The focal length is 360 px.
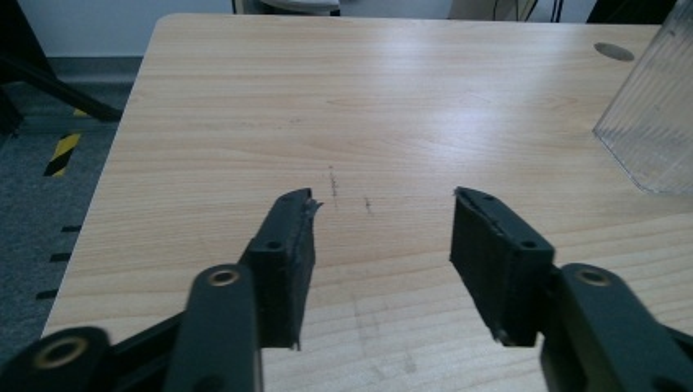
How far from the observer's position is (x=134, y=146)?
0.25 m

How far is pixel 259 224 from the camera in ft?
0.71

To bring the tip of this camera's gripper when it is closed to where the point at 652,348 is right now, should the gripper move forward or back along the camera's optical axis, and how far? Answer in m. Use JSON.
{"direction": "back", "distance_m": 0.062}

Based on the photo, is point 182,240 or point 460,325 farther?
point 182,240

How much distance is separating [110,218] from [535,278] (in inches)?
8.96

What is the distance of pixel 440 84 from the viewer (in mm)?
347

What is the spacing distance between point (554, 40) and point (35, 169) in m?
1.39

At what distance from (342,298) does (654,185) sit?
257mm

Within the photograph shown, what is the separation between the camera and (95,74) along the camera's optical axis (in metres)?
1.45

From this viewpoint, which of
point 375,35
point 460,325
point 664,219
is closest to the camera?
point 460,325

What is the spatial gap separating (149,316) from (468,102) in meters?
0.30

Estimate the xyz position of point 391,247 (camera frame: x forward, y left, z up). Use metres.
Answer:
(0.214, -0.027, -0.031)

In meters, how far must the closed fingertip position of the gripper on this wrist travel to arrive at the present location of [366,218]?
0.12

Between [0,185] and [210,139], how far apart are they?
3.907ft

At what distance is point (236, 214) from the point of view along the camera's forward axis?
0.22 m

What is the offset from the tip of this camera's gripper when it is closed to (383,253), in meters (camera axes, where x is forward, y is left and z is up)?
(0.097, -0.012, -0.027)

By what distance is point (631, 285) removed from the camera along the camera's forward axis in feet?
0.69

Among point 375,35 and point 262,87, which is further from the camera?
point 375,35

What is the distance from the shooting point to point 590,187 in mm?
266

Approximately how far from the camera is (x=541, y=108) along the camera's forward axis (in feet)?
1.10

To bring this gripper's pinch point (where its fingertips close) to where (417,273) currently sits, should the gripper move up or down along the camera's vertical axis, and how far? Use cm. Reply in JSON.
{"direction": "down", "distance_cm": 3.7}

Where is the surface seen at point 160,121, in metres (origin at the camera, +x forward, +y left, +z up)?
(0.275, 0.145, 0.058)

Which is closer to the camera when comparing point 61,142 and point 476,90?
point 476,90

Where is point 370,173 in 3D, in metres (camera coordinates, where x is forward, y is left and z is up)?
(0.255, -0.017, 0.016)

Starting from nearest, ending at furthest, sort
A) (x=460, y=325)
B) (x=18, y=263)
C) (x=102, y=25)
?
(x=460, y=325), (x=18, y=263), (x=102, y=25)

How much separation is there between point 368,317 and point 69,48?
1734 millimetres

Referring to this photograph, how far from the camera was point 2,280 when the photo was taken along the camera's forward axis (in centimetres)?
84.2
